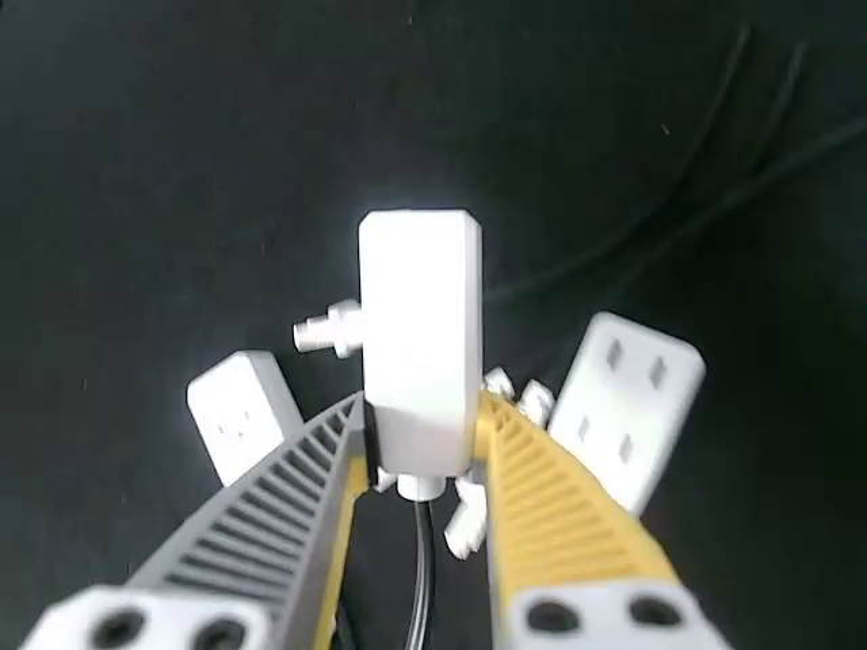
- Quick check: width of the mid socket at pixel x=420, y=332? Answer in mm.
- ~24 mm
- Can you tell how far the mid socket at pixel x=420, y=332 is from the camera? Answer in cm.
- ~12.2 cm
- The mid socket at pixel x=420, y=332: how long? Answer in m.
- ~0.053 m
